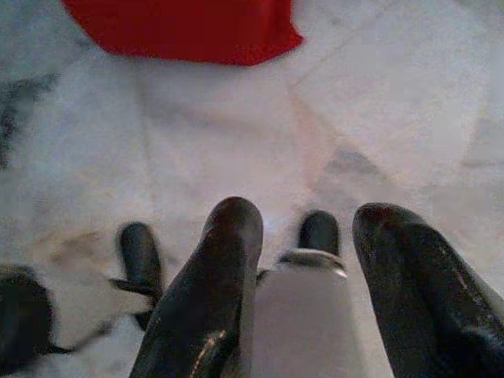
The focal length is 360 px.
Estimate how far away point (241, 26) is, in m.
0.534
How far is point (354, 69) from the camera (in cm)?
61.8
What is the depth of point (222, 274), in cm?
6.4
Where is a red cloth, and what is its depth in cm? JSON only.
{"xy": [220, 25], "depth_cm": 53.1}
